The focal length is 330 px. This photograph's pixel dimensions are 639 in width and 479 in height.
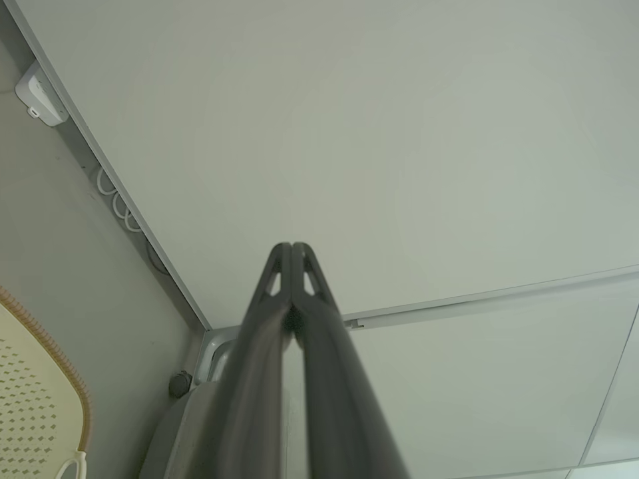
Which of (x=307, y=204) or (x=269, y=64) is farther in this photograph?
(x=307, y=204)

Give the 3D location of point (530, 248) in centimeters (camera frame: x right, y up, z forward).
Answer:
(49.1, -2.0, 78.8)

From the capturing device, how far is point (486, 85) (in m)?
0.572

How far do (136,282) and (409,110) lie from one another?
2.349ft

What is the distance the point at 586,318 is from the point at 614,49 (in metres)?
0.696

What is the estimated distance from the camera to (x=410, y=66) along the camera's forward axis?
0.552 m

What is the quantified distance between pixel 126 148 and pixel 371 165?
0.489 m

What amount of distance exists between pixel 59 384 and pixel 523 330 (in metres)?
1.071

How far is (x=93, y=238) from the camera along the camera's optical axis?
65.9 centimetres

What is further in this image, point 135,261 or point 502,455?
point 502,455

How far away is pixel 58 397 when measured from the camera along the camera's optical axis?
395 mm

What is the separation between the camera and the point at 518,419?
125.5cm

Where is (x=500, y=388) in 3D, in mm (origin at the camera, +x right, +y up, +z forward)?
(603, -499, 1128)

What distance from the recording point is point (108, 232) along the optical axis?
70.6cm

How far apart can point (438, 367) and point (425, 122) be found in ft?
2.573

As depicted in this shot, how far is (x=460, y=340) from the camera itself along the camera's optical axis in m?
0.983

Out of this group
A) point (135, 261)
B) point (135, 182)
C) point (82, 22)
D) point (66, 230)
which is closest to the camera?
point (82, 22)

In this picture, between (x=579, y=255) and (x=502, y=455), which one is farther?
(x=502, y=455)

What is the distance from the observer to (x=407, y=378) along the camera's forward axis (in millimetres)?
1092

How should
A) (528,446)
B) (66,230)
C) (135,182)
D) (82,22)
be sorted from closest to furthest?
(82,22), (66,230), (135,182), (528,446)

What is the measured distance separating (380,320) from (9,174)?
879 millimetres

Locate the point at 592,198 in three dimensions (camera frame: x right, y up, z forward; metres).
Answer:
(0.580, 0.087, 0.711)

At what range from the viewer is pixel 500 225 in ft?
2.453
